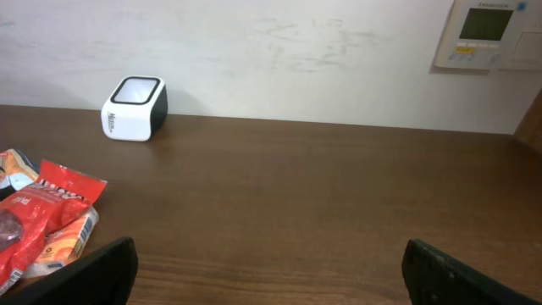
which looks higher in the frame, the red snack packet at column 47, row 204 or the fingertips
The red snack packet at column 47, row 204
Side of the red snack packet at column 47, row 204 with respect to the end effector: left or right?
Left
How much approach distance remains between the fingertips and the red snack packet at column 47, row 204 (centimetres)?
Around 14.9 centimetres
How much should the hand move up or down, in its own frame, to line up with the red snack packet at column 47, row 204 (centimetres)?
Down by 8.8 centimetres
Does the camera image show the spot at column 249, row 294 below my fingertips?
Yes
